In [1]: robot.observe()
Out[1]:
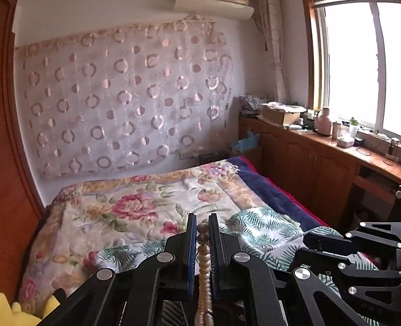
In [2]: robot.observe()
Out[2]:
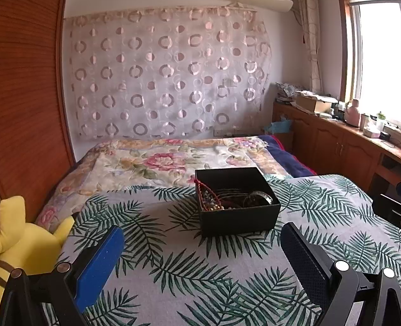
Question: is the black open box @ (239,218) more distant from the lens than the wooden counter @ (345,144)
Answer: No

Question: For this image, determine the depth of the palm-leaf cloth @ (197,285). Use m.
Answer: 0.22

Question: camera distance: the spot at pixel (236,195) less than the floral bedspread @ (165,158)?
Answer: Yes

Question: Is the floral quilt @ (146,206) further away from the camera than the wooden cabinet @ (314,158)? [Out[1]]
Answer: No

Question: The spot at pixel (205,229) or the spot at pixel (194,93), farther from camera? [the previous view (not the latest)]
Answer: spot at pixel (194,93)

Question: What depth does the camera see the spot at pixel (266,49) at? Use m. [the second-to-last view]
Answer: 1.96

